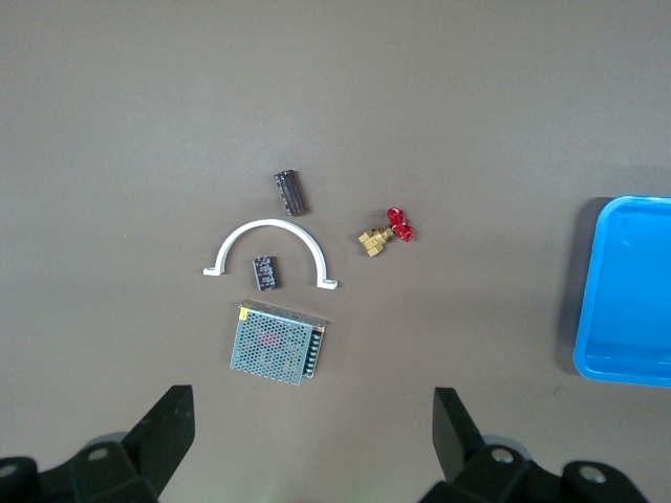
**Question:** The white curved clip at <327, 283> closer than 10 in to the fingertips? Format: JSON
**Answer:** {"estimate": false}

